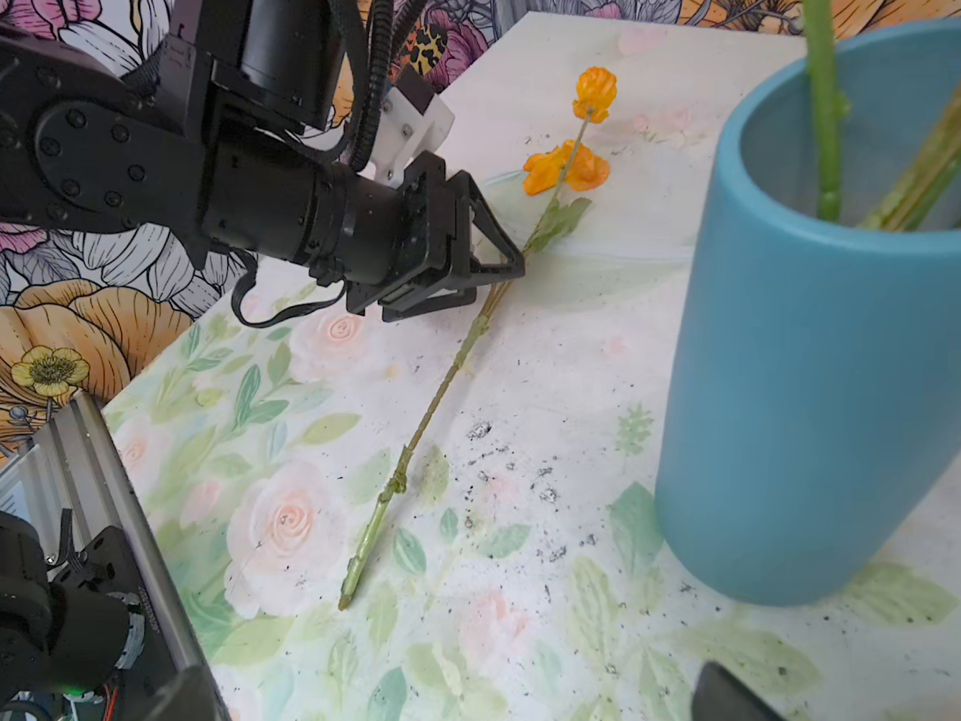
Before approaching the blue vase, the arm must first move 3.5 inches right and 2.1 inches up.
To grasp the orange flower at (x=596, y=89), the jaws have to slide right.
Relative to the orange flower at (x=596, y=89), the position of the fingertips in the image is lower.
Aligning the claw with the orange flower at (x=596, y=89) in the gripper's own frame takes 4.9 inches right and 5.3 inches up.
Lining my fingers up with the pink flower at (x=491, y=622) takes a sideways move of 1.0 inches right.
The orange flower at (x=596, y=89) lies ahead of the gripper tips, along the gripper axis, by 16.0 inches.
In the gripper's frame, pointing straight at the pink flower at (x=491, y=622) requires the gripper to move down.
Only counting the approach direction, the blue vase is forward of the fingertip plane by 1.5 inches.
